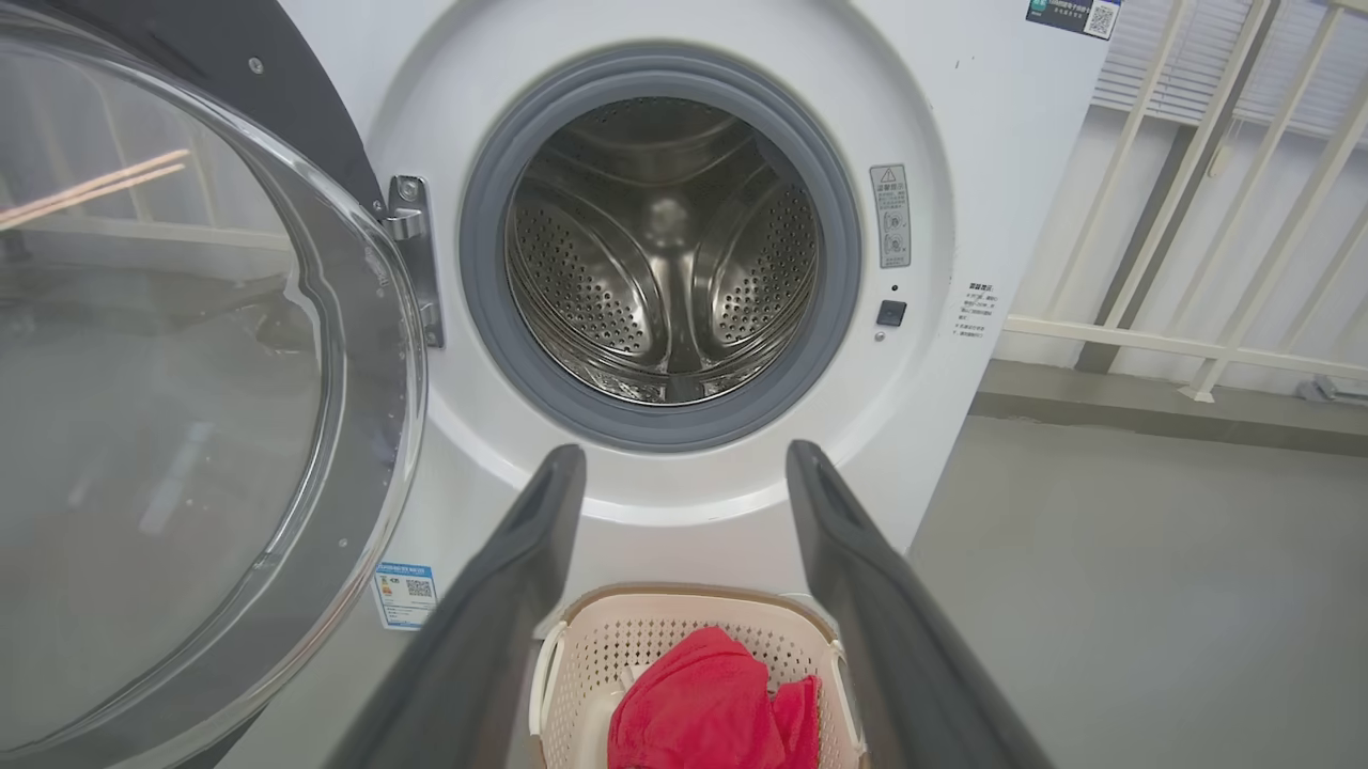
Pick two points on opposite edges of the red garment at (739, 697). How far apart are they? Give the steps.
Actual span ≈ 20.7 cm
Edges: (624, 697), (817, 697)
Apparent span = 817 − 624 = 193 px
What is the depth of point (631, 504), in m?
0.571
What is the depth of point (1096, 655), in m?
0.762
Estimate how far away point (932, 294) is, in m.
0.464
